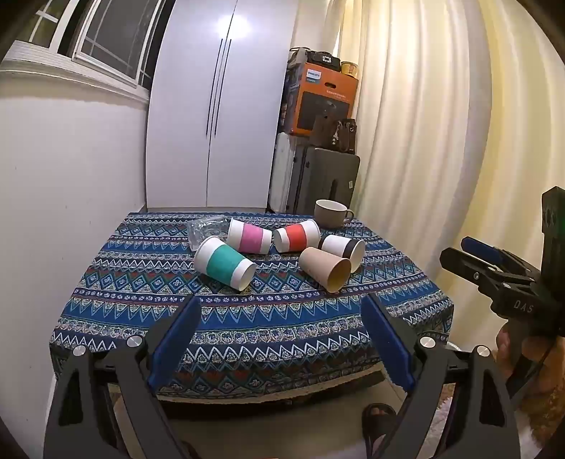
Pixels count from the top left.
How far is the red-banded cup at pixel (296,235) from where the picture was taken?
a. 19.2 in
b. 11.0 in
a
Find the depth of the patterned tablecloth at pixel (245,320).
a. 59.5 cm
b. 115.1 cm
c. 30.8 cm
c
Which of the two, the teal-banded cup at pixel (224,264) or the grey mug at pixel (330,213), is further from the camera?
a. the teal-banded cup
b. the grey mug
b
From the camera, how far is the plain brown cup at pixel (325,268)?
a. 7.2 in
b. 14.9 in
b
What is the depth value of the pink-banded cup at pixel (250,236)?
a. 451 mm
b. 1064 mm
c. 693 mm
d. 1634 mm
a
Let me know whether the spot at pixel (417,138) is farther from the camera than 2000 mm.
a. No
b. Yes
a
